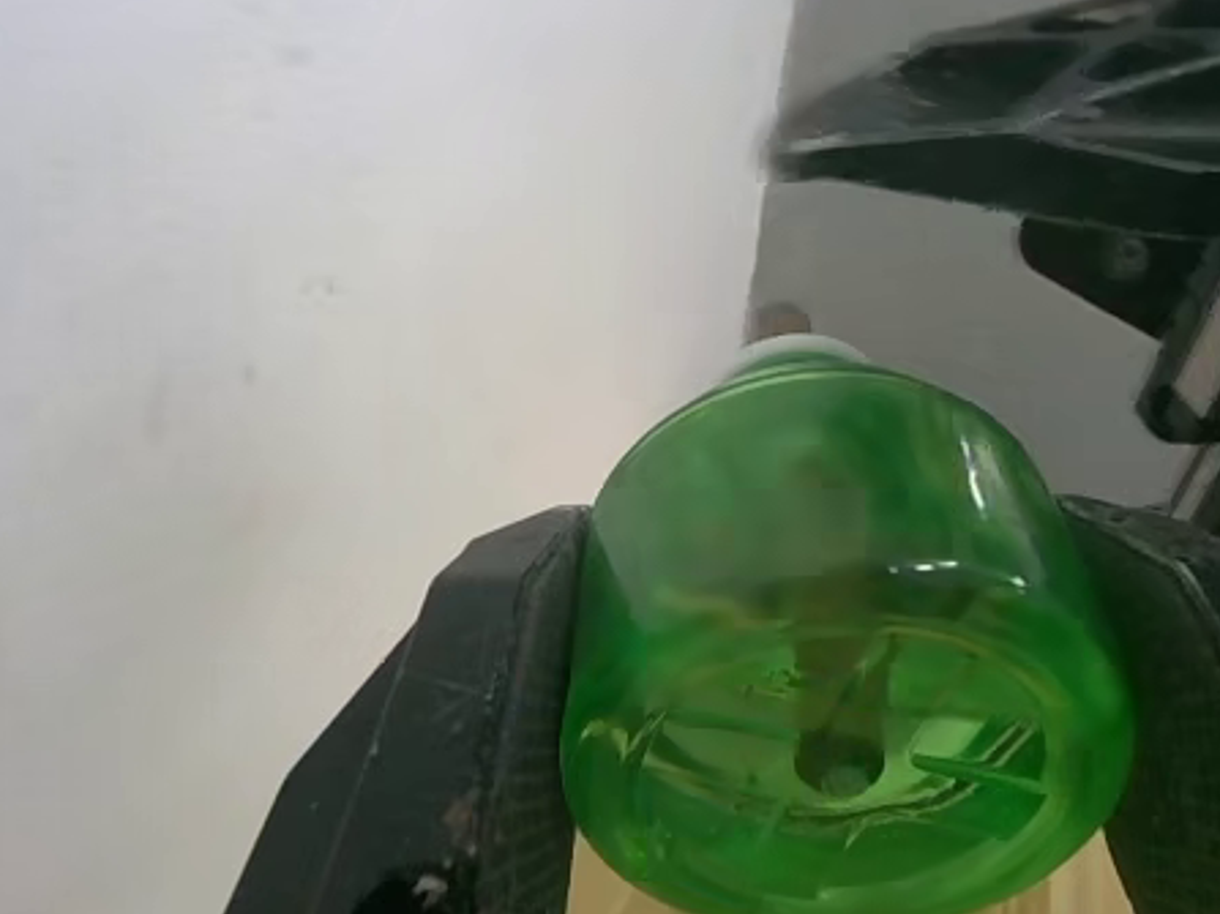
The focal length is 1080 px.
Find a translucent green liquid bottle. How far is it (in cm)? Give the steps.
Position in the image: (820, 656)
Endpoints: (578, 610), (1123, 676)
Apparent size = sqrt((1123 - 578)**2 + (676 - 610)**2) = 549 px
Real size ~ 4.0 cm
Depth = focal length * real size / apparent size = 1080 * 4.0 / 549 = 7.9 cm
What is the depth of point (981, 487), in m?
0.08
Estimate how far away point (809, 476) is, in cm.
8.2
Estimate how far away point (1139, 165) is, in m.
0.08
